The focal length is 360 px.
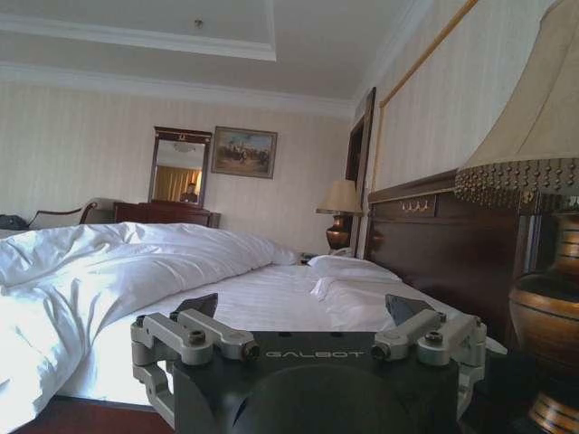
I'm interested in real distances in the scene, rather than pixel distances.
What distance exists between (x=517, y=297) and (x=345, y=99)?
13.828 ft

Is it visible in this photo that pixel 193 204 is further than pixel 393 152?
Yes

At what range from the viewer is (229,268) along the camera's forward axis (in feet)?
5.91

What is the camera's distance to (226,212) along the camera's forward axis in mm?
4566

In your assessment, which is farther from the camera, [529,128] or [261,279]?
[261,279]

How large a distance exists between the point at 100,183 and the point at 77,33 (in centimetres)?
177.4

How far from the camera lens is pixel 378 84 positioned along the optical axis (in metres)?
3.29

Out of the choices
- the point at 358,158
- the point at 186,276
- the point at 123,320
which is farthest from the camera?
the point at 358,158

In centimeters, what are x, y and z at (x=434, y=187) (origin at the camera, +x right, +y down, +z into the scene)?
(68.0, -14.6, 161.1)

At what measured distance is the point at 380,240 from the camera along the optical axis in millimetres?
2469

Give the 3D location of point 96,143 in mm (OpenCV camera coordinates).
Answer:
(-2450, -989, 4558)

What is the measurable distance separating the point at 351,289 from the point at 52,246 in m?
1.02

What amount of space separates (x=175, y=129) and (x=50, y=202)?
1.89 metres

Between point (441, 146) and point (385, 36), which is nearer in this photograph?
point (441, 146)

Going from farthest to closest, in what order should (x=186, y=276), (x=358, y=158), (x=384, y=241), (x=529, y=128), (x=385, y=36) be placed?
(x=358, y=158) > (x=385, y=36) > (x=384, y=241) > (x=186, y=276) > (x=529, y=128)

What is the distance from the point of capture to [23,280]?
1019mm

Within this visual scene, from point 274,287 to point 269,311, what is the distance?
47.2 cm

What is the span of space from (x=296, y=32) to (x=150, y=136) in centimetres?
245.5

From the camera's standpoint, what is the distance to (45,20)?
3521 mm

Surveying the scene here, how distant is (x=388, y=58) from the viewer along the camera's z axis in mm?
3010

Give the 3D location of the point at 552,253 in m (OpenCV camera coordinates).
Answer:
(0.681, 0.087, 0.897)

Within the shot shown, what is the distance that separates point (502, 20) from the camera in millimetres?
1318

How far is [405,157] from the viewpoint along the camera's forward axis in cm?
224.0
